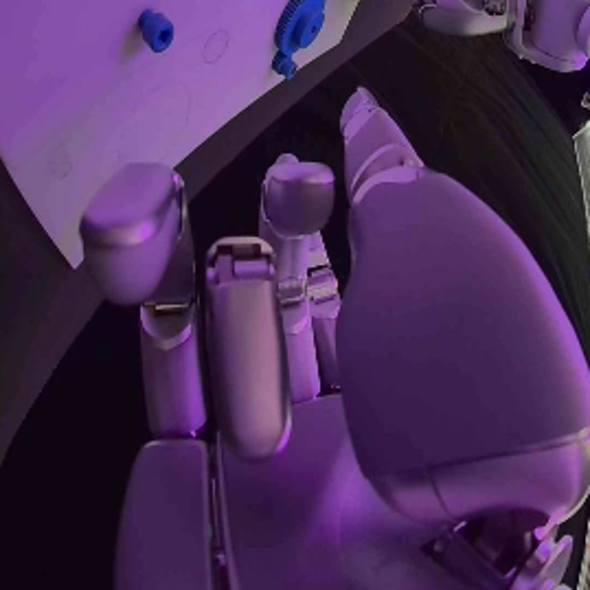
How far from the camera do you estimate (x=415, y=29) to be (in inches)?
45.40

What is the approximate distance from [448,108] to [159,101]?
4.245 feet

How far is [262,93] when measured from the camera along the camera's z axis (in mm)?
285

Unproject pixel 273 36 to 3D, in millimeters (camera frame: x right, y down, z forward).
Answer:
(-28, -180, 222)

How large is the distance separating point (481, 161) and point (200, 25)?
1.29m

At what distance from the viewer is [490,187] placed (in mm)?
1012

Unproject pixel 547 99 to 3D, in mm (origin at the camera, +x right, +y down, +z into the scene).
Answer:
(2192, -1319, 1694)

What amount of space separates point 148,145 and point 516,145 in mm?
1747

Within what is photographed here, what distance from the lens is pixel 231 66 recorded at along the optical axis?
20.8 centimetres

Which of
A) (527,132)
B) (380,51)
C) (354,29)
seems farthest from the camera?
(527,132)

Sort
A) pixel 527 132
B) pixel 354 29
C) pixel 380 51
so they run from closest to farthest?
pixel 354 29 < pixel 380 51 < pixel 527 132

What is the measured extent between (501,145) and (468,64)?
1.640 ft

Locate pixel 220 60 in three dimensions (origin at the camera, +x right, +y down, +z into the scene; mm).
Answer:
(-63, -135, 191)

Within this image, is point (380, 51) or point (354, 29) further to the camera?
point (380, 51)

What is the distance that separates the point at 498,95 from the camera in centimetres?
130.7

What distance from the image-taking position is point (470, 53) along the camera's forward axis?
4.393 ft

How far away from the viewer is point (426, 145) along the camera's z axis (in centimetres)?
93.7

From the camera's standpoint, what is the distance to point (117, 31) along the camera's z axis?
0.10m

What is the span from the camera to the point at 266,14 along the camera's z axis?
0.19m

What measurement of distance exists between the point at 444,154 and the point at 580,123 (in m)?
2.29

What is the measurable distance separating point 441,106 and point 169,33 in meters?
1.29
